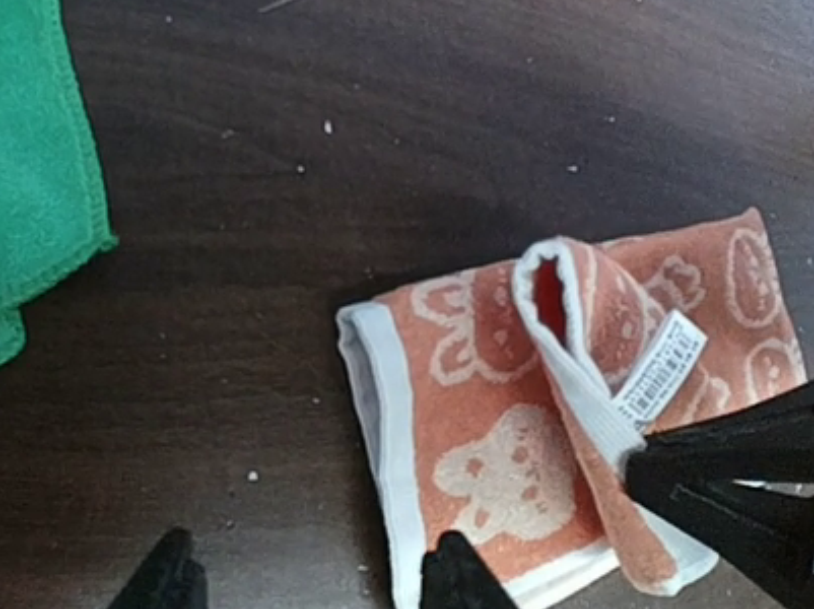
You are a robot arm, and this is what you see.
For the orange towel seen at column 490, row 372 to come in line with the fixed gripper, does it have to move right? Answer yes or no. no
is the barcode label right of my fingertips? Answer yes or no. yes
